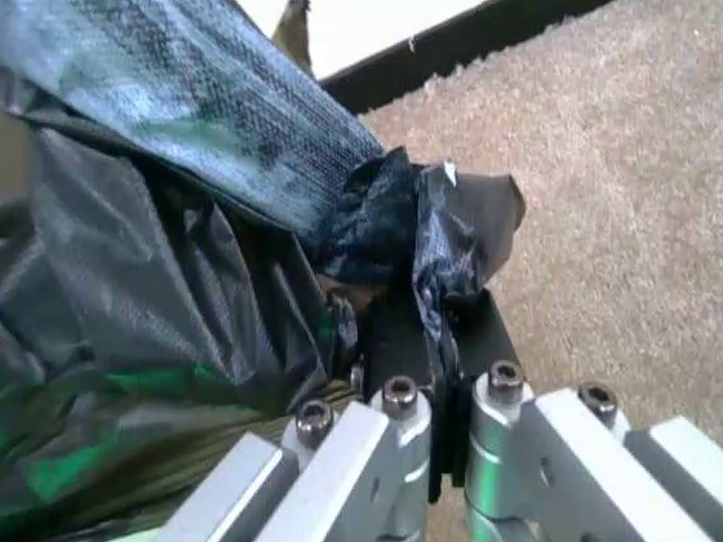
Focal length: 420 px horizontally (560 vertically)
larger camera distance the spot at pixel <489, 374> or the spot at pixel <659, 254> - the spot at pixel <659, 254>
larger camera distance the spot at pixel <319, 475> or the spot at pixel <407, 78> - the spot at pixel <407, 78>
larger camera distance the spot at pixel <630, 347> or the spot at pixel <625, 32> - the spot at pixel <625, 32>
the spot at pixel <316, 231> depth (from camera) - 119 millimeters
